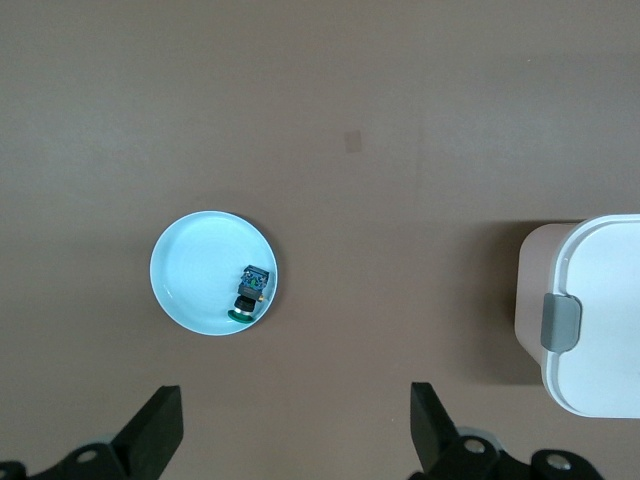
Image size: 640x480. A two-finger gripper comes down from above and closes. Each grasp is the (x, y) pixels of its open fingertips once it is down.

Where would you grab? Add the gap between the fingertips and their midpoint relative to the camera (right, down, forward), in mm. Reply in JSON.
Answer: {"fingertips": [[232, 292], [260, 325]], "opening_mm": 65, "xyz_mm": [-114, 96, 574]}

